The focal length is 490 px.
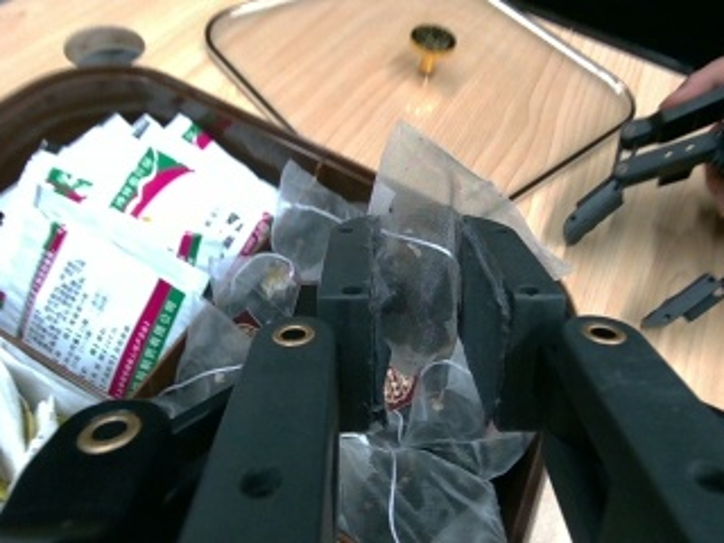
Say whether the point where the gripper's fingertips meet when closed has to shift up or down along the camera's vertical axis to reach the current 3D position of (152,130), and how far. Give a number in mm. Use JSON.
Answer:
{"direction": "up", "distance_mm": 58}

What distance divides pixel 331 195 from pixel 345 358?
0.454 ft

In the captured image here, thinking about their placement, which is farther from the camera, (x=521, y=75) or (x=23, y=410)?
(x=521, y=75)

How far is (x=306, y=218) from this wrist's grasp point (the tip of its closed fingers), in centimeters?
10.0

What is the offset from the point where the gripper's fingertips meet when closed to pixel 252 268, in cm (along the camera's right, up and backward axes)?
(-5.1, -0.3, -8.1)

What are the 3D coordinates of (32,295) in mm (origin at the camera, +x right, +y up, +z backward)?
(-131, -9, -200)

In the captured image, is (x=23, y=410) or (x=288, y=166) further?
(x=288, y=166)

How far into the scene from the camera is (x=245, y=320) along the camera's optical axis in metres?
0.177

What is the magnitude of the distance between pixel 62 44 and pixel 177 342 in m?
0.276

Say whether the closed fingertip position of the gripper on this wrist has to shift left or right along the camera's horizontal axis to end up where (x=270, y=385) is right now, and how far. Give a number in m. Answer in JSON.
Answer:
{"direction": "left", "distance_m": 0.022}

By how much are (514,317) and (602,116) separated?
0.338 meters

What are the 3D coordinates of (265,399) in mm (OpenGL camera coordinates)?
(-12, -17, -64)

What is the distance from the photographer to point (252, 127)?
0.737 feet

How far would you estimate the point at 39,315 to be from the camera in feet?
0.652

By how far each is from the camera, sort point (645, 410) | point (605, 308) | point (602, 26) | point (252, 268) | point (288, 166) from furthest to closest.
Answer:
point (602, 26)
point (605, 308)
point (288, 166)
point (252, 268)
point (645, 410)

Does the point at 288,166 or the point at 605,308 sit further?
the point at 605,308

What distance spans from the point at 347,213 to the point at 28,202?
0.129 m

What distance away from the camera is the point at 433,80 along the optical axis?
1.173 feet

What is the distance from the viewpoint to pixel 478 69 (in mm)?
371

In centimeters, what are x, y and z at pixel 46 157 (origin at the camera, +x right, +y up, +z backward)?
(-13.7, 5.0, -21.9)

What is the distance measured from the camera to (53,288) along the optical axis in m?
0.198

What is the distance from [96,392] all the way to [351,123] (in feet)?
0.736

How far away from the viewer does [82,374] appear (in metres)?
0.195

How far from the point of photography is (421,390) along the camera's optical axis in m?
0.168

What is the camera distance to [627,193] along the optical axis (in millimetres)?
314

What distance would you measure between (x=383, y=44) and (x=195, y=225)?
24.3cm

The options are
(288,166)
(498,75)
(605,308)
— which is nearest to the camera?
(288,166)
